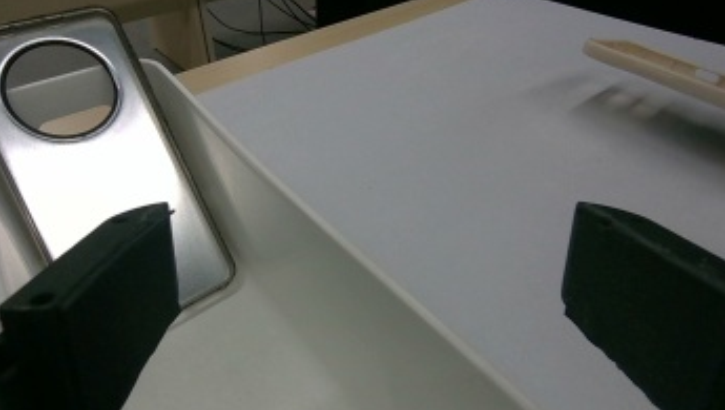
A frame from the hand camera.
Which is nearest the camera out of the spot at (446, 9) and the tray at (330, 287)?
tray at (330, 287)
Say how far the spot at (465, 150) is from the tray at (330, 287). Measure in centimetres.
22.5
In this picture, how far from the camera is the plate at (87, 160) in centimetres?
22.1
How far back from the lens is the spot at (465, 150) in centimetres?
35.7
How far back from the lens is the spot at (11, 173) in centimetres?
20.4
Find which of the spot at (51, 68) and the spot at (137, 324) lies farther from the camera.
spot at (51, 68)
